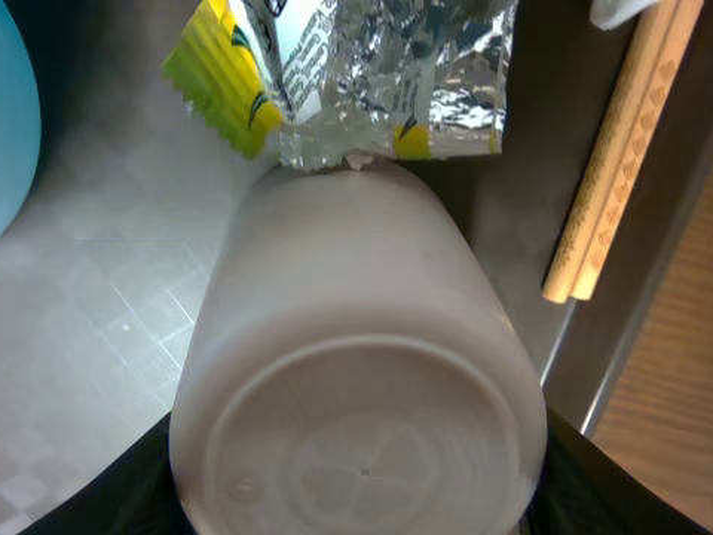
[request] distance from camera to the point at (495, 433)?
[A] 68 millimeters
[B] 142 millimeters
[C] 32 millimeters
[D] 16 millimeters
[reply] A
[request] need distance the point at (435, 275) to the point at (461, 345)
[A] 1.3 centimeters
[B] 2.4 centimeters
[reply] A
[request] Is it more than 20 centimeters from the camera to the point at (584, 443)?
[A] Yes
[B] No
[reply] B
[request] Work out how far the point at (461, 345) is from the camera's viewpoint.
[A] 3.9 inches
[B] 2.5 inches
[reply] B
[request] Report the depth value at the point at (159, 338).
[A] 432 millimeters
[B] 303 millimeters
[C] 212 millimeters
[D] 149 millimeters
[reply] D
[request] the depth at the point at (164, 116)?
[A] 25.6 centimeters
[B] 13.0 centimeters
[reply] B
